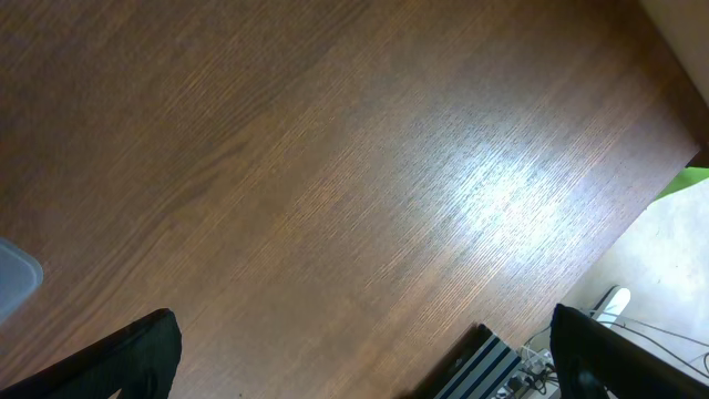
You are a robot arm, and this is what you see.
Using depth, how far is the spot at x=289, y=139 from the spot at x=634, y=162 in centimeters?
38.6 cm

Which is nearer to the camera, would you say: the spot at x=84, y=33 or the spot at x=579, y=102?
The spot at x=84, y=33

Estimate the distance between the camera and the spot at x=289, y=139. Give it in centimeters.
33.3 cm

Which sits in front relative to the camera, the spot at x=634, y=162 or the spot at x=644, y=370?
The spot at x=644, y=370

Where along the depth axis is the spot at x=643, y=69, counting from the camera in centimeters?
38.7 cm

